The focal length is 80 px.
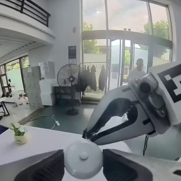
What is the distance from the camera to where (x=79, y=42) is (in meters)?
3.22

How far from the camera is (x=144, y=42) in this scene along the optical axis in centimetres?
306.7

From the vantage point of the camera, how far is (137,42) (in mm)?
3122

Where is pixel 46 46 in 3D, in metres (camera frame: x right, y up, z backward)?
(-1.861, 2.030, -3.369)

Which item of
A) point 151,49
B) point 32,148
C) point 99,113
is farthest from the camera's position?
point 151,49

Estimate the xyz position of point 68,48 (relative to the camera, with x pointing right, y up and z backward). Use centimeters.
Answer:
(-84.5, 170.4, -329.8)

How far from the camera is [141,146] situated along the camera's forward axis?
1391 millimetres

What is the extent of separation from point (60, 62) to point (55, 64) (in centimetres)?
29.2

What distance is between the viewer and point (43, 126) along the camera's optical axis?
1.96 meters

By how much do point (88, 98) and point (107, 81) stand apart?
3.383ft

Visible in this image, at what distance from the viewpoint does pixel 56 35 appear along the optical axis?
323.3 centimetres

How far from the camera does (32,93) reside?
3.34 meters

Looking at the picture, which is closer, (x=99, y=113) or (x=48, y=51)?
(x=99, y=113)

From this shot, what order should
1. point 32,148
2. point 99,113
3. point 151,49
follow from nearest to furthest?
point 99,113
point 32,148
point 151,49

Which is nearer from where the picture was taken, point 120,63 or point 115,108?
point 115,108

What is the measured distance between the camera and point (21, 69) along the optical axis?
400.8 centimetres

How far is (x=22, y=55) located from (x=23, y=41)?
1308 mm

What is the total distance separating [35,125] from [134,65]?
4109mm

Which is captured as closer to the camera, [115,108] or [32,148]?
[115,108]

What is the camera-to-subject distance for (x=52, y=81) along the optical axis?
3316 millimetres

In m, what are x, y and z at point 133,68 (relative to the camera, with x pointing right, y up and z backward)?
(1.747, 0.953, -3.318)

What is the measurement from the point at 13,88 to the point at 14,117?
256.9 cm

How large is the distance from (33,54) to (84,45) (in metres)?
2.38
